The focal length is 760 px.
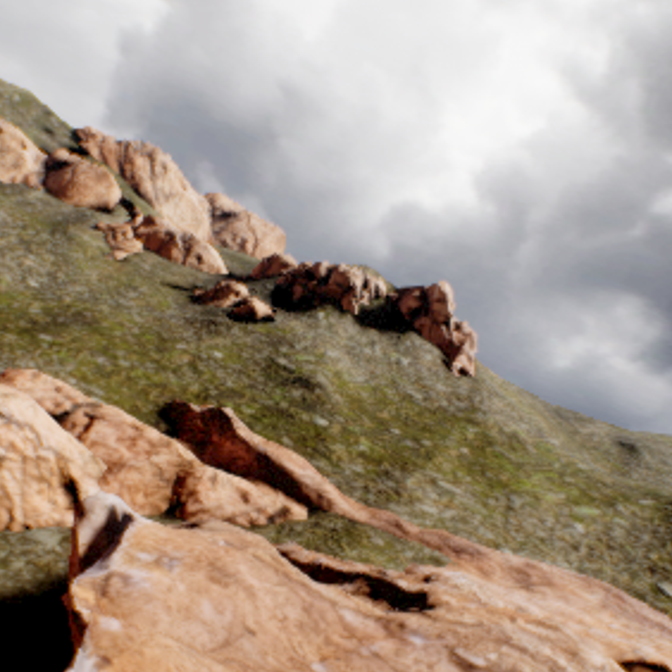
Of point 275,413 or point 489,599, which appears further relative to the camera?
point 275,413

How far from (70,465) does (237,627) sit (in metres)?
20.3

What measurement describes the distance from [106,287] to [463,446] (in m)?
41.4

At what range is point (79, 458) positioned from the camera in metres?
39.6

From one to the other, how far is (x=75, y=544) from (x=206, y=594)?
20.2 feet

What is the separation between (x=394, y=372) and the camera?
76.1 meters

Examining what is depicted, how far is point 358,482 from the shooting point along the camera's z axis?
49.7 meters

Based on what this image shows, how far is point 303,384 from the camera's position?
65304mm

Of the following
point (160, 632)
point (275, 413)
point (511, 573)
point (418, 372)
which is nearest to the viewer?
point (160, 632)

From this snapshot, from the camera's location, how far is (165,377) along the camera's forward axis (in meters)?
61.4

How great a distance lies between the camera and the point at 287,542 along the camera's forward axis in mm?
38928

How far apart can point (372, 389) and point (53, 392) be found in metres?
31.6

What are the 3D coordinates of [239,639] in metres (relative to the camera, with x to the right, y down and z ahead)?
(-2.79, 8.92, 21.28)

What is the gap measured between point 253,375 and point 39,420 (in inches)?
1111

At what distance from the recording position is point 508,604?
112ft

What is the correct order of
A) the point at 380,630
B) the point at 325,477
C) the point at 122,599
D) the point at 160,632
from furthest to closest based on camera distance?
1. the point at 325,477
2. the point at 380,630
3. the point at 122,599
4. the point at 160,632

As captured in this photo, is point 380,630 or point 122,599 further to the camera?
point 380,630

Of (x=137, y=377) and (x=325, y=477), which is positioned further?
(x=137, y=377)

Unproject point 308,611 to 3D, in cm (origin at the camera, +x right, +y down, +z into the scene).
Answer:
(-86, 894, 2361)

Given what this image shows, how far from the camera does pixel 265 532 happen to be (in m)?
40.0

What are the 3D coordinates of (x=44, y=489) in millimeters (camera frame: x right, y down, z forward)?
(-14257, 7702, 36660)

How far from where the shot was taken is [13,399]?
3841 cm

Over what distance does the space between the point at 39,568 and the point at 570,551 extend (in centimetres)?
3234
